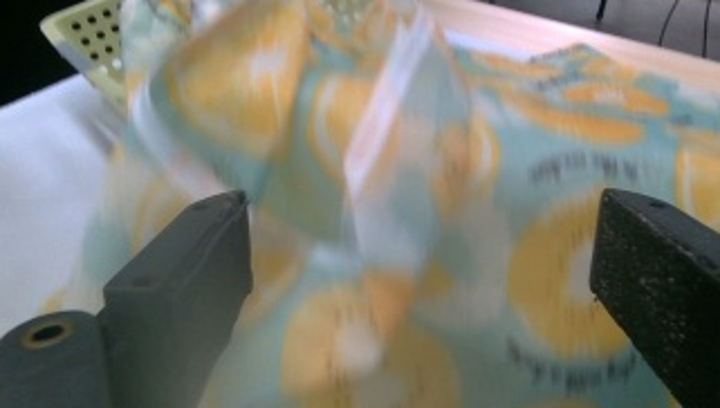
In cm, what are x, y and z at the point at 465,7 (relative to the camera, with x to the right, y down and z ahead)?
(12.1, -22.4, 54.4)

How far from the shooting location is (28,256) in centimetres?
34.9

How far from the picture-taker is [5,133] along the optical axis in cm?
47.1

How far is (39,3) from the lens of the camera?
0.795 metres

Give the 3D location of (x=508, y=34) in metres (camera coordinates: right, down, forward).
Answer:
(0.152, -0.174, 0.487)

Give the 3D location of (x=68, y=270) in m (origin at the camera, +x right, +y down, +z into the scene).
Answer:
(-0.196, 0.044, 0.334)

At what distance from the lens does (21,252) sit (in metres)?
0.354

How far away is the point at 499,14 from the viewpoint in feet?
1.710

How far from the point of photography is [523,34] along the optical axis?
1.586 ft

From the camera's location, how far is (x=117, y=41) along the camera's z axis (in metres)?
0.480

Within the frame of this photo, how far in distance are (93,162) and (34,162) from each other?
58 mm

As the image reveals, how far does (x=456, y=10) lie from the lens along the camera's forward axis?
0.544 metres

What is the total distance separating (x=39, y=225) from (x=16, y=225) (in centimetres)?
2.0

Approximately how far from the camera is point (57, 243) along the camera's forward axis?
0.354 m
